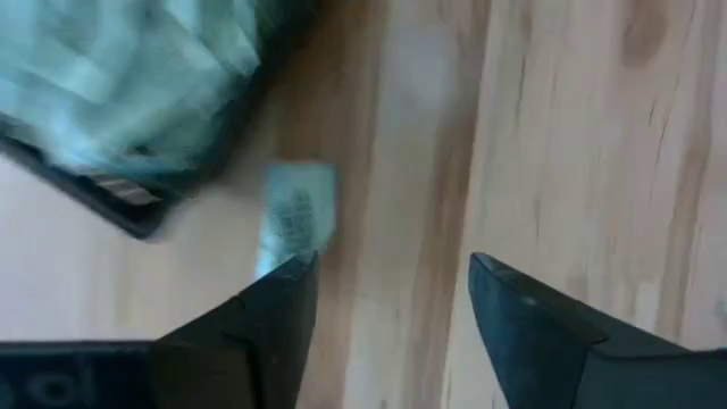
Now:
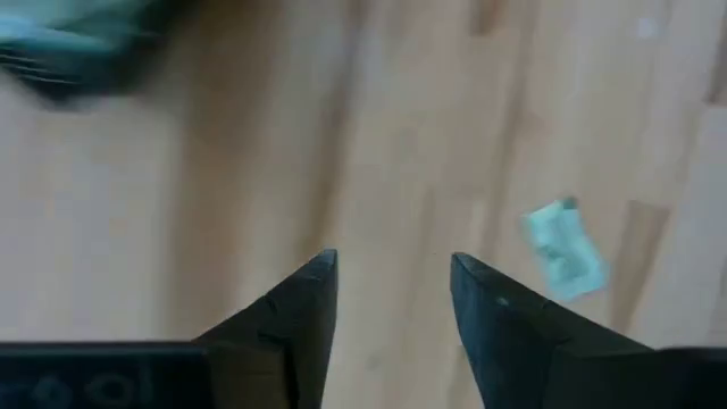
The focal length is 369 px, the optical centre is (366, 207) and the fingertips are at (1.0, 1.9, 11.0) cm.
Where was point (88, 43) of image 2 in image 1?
[167, 166]
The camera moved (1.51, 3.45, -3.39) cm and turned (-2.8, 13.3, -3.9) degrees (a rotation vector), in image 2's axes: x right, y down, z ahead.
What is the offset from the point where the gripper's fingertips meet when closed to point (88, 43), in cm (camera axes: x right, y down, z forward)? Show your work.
Same point in image 1: (167, 166)
Lens distortion: small
Corrected for the turn = (167, 166) rotated by (2.8, -13.3, 3.9) degrees = (40, 119)
Disparity in y = 119 - 43 = 76 px
Pixels from centre = 119 - 207 = -88 px
Depth = (focal length * move down - pixels from centre * move ahead) / disparity = (369 * 3.45 - (-88) * (-3.39)) / 76 = (1273.05 - 298.32) / 76 = 974.73 / 76 = 12.8 cm
Right of the camera ~ -9.8 cm
Down from the camera ~ -5.8 cm
From the fingertips = (right, down, depth) - fingertips = (-9.8, -5.8, 12.8) - (1.0, 1.9, 11.0) = (-10.8, -7.7, 1.8) cm
Between the fingers? no
